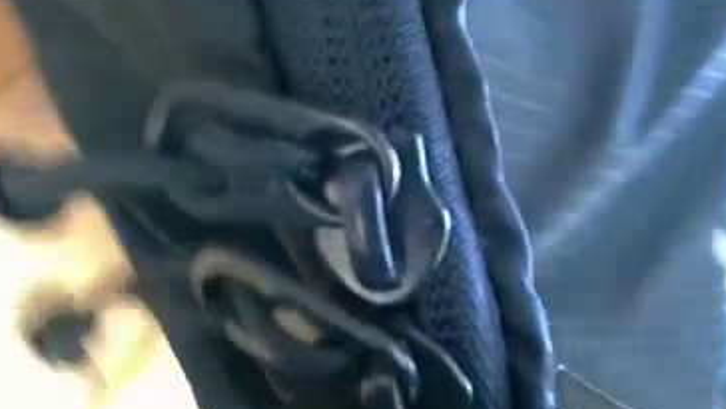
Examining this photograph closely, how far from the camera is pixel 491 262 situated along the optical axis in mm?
86

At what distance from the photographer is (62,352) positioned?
0.163m

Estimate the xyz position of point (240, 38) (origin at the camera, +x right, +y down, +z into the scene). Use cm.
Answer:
(-1.8, -2.4, 9.3)

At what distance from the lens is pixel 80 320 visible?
165mm

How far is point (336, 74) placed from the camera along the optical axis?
0.087m

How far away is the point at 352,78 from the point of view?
0.086 meters

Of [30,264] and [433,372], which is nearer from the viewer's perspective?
[433,372]

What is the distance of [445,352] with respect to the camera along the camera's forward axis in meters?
0.082

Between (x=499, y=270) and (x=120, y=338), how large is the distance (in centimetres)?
12.3

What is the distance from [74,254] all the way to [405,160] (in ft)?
0.372

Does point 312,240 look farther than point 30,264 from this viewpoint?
No

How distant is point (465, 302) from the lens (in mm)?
82

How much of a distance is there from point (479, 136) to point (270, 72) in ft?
0.100

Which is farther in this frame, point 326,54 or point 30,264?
point 30,264

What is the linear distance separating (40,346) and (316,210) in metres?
0.109

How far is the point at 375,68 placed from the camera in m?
0.085

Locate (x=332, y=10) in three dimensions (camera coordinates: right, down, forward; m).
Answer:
(-0.004, -0.026, 0.086)

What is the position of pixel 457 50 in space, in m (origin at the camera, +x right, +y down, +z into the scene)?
(0.013, -0.021, 0.088)

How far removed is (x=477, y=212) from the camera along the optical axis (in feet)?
0.284

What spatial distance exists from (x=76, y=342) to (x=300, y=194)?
0.107 meters
